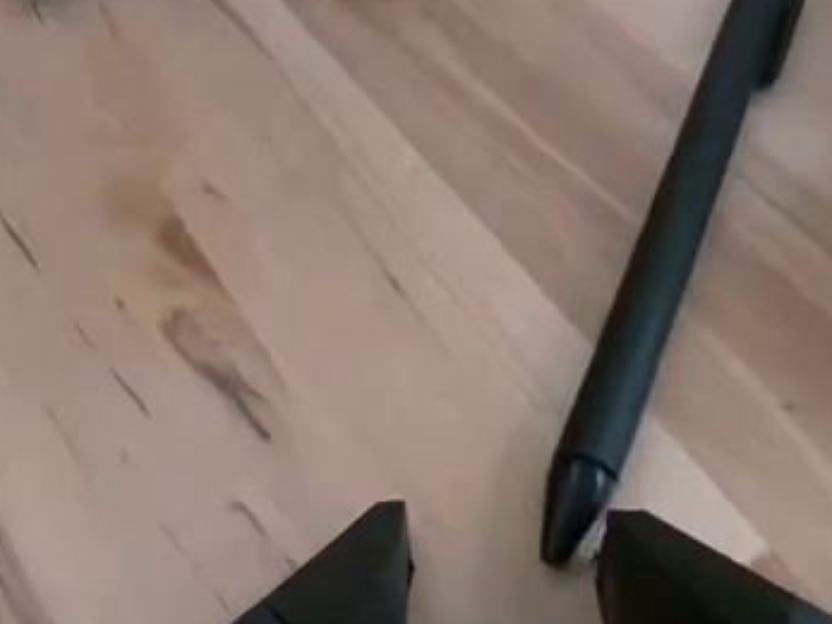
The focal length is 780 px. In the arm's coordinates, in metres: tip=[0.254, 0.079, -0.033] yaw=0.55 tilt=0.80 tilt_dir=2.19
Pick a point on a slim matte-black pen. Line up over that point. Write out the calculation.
Slim matte-black pen: pixel (756, 32)
Where the gripper would land: (514, 529)
Error right in the picture ≈ 0.045 m
Error up in the picture ≈ 0.083 m
Picture right, in the arm's axes = (cos(yaw), sin(yaw)) = (cos(0.55), sin(0.55)) = (0.853, 0.523)
Picture up, in the arm's axes = (-sin(yaw), cos(yaw)) = (-0.523, 0.853)
Move = error right × picture right + error up × picture up = 0.045 × (0.853, 0.523) + 0.083 × (-0.523, 0.853) = (-0.005, 0.094) m
Goal = tip + move = (0.254, 0.079) + (-0.005, 0.094) = (0.249, 0.173) m
Distance to move = √((-0.005)² + 0.094²) = 0.094 m
Lined up to begin with (within 0.02 m)? 0.094 ≥ 0.02, so no
